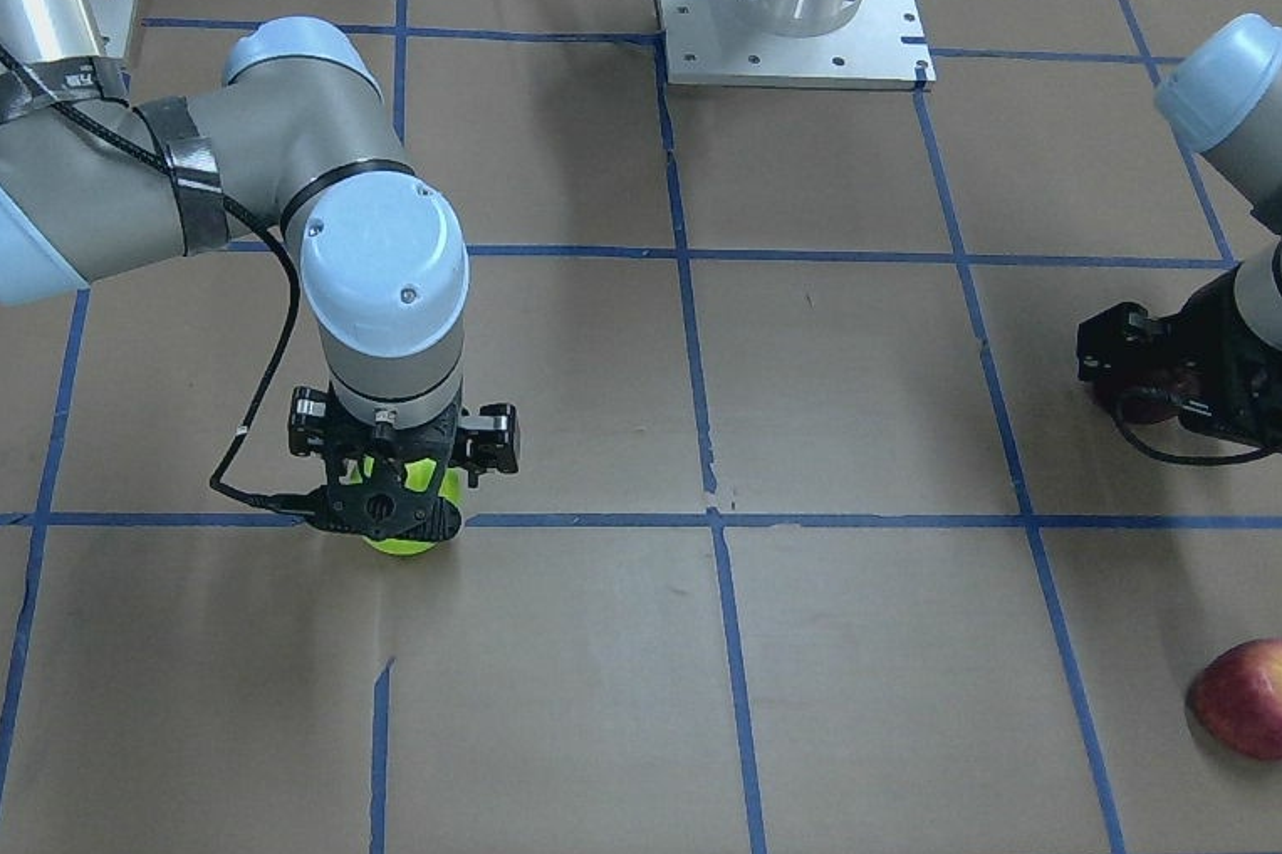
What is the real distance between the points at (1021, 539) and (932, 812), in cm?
21.7
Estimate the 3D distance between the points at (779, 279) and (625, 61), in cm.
26.3
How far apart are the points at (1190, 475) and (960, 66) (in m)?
0.42
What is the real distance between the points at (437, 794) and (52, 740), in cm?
25.4
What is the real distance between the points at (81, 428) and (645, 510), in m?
0.42
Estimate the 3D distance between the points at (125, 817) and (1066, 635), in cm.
65.7
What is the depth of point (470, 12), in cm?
110.6
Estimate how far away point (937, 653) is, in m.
0.82
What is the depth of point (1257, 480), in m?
0.90
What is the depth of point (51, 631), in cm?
80.1
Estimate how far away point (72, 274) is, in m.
0.57
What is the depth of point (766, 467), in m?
0.89
